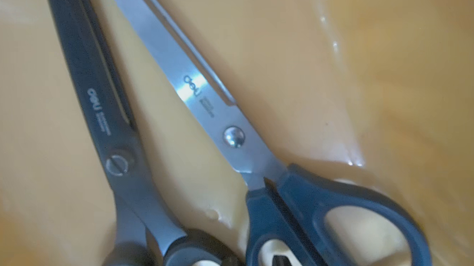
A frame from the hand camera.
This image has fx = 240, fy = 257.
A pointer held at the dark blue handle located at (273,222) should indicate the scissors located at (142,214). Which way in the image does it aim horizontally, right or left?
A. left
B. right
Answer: A
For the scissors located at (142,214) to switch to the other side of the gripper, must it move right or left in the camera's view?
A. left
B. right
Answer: B
